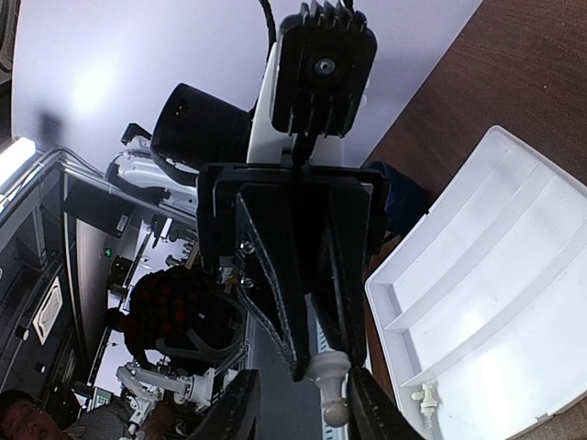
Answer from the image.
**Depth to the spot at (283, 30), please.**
0.092 meters.

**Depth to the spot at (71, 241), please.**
2.529 meters.

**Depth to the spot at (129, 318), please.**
1.275 meters.

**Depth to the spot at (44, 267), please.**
2.403 meters.

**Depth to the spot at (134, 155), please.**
0.361 meters.

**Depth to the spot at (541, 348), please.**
0.195 meters.

